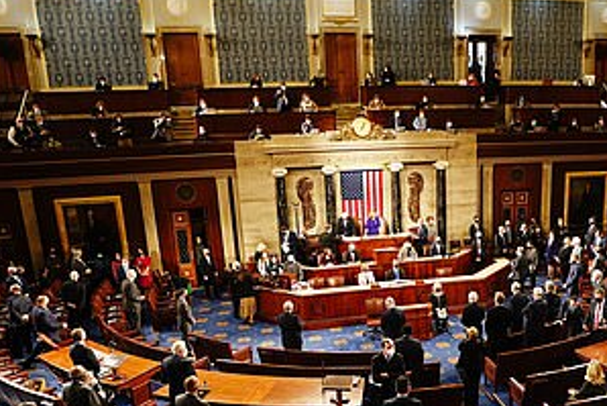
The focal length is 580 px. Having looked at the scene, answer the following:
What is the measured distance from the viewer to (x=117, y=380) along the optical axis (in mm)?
8605

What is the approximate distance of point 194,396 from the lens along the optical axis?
589 centimetres

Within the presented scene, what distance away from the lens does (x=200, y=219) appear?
55.9ft

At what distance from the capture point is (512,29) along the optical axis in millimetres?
20846

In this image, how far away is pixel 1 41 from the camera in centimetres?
2012

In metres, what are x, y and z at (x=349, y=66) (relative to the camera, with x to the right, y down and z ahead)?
(1.73, -4.57, 20.72)

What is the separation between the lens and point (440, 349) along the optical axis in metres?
10.8

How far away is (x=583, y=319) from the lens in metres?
9.56

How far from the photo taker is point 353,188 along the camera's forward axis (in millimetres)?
16849

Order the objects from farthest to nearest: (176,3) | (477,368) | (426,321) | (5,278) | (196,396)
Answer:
(176,3)
(5,278)
(426,321)
(477,368)
(196,396)

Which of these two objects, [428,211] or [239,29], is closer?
[428,211]

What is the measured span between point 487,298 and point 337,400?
309 inches

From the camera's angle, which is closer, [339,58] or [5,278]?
[5,278]

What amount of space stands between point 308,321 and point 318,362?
370 centimetres

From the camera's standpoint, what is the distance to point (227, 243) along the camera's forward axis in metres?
17.1

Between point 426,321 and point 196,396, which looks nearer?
point 196,396

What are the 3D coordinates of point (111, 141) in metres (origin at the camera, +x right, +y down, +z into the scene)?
(-5.02, -1.54, 17.83)

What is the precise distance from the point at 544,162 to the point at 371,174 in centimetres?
567

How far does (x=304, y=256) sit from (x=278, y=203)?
1.79m

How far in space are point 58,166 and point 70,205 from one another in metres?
1.00

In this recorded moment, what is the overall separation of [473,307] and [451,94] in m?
12.3

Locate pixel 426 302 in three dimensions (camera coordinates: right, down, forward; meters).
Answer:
(2.79, 2.25, 12.73)

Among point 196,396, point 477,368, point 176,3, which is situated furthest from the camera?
point 176,3
